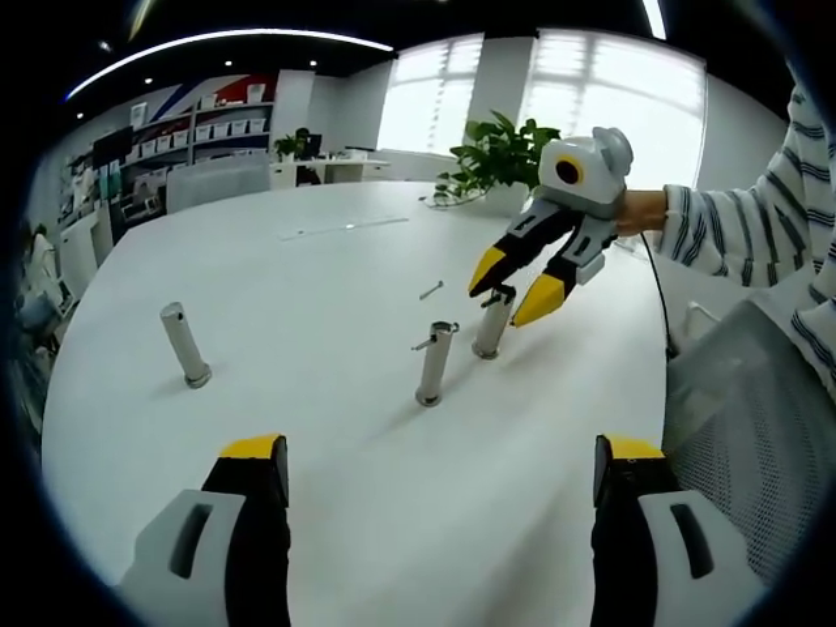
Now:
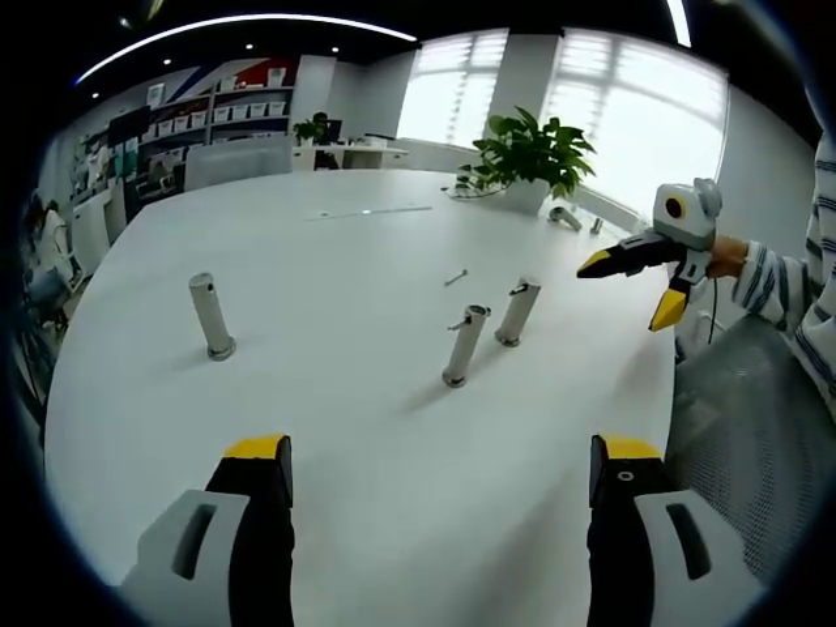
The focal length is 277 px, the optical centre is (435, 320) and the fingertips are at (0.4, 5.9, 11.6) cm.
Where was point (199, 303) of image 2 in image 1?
[171, 333]
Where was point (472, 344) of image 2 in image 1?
[441, 361]
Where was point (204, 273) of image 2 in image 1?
[175, 302]
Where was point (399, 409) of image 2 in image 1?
[371, 431]
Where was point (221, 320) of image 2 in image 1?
[194, 348]
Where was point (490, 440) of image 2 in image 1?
[467, 459]
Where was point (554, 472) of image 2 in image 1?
[539, 487]
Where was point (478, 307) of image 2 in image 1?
[443, 324]
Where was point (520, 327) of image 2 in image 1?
[497, 338]
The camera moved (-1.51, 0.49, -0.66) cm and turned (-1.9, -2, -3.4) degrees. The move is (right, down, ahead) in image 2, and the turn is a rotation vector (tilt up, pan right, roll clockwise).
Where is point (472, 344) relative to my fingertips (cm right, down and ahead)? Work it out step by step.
In image 1: (441, 361)
Lens distortion: small
With the camera's turn undone = (441, 361) rotated by (1.9, 2, 3.4) degrees = (448, 352)
Shift in x = 448 − 472 = -24 px
Pixels from centre = 448 − 435 = 13 px
Depth = (focal length × move right − pixels from centre × move ahead) ÷ shift = (277 × (-1.51) − 13 × (-0.66)) ÷ (-24) = (-418.27 − (-8.58)) ÷ (-24) = -409.69 ÷ (-24) = 17.1 cm
Right of the camera = (x − centre x) × depth ÷ focal length = (472 − 435) × 17.1 ÷ 277 = 2.3 cm
Down from the camera = (y − centre y) × depth ÷ focal length = (344 − 320) × 17.1 ÷ 277 = 1.5 cm
From the fingertips = (right, down, depth) − fingertips = (2.3, 1.5, 17.1) − (0.4, 5.9, 11.6) = (1.9, -4.4, 5.5) cm
Is that point where the fingertips would close? no
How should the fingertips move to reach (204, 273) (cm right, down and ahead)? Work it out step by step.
In image 1: (175, 302)
Lens distortion: too large to triangulate
Depth ≈ 14.1 cm
Right of the camera ≈ -16.1 cm
Down from the camera ≈ -3.2 cm
From the fingertips = (right, down, depth) − fingertips = (-16.1, -3.2, 14.1) − (0.4, 5.9, 11.6) = (-16.5, -9.1, 2.5) cm
Is that point where the fingertips would close? no
